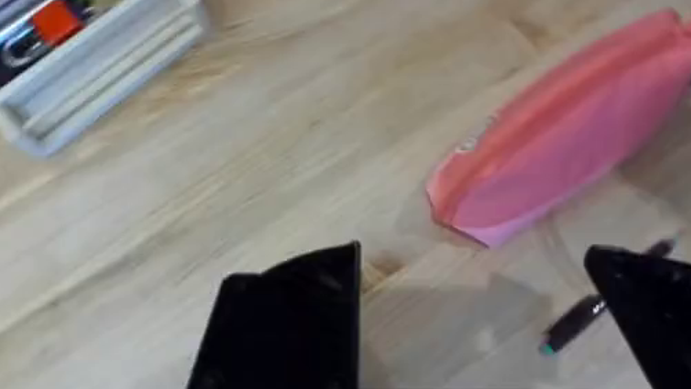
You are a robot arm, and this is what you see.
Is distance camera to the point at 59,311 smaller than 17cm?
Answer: no
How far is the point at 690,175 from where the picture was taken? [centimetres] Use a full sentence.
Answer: The point at 690,175 appears at a camera distance of 41.2cm.
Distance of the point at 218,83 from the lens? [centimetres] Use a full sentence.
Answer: The camera is separated from the point at 218,83 by 45.6cm.
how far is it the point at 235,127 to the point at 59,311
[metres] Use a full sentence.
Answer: The distance from the point at 235,127 to the point at 59,311 is 0.206m.
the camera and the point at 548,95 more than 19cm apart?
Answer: yes
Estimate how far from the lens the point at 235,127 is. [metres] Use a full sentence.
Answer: The distance from the camera to the point at 235,127 is 0.444m.
